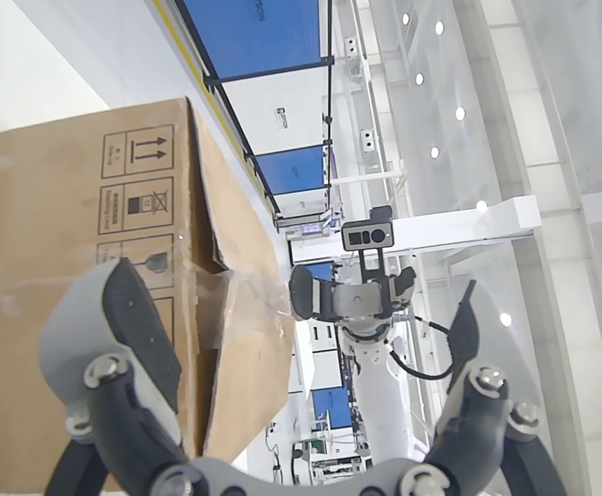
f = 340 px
Q1. How far off is the point at (x=524, y=57) from whoever took this picture?
(a) 486 centimetres (b) 845 centimetres
A1. a

Q2. is the point at (x=600, y=95) closer than 620 centimetres to the camera
(a) Yes (b) No
A2. a

Q3. Need depth of the point at (x=286, y=50) from the camera.
(a) 183 centimetres (b) 397 centimetres (c) 269 centimetres
A3. c

Q4. What distance separates the point at (x=597, y=186) from the point at (x=600, y=95)?
(a) 111 centimetres (b) 237 centimetres (c) 347 centimetres (d) 162 centimetres
A4. a

